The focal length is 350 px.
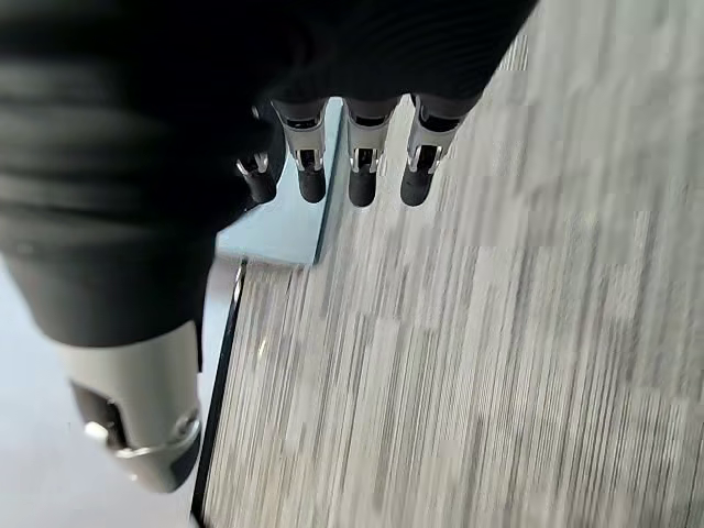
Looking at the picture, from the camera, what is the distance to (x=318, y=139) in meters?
0.151

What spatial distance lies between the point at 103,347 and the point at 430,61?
8.4cm

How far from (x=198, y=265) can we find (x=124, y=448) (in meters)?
0.043

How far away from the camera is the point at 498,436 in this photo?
0.603m

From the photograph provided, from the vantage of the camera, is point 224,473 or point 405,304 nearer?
point 405,304

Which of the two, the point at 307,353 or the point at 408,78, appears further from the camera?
the point at 307,353

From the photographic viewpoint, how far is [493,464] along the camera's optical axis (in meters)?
0.604

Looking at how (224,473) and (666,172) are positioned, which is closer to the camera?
(666,172)

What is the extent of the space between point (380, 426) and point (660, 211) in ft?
2.136

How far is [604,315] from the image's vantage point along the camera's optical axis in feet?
1.668

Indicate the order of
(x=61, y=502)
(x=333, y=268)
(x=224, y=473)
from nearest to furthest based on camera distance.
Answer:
(x=333, y=268), (x=61, y=502), (x=224, y=473)

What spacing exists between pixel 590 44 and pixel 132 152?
2.540ft

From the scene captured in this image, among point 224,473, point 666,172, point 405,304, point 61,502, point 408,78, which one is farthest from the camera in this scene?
point 224,473

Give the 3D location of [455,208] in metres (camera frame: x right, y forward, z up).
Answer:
(0.250, 0.726, 0.151)

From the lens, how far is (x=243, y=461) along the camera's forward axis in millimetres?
1312

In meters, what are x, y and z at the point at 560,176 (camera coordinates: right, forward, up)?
(0.373, 0.580, 0.173)

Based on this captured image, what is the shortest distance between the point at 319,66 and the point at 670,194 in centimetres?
61.0

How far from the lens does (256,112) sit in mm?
64

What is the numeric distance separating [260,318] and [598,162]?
112.3 cm

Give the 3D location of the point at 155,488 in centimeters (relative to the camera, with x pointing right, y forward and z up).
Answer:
(-4.6, 9.0, -5.4)

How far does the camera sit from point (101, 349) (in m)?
0.062

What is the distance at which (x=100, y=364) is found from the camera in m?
0.064

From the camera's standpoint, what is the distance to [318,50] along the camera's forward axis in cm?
6.3
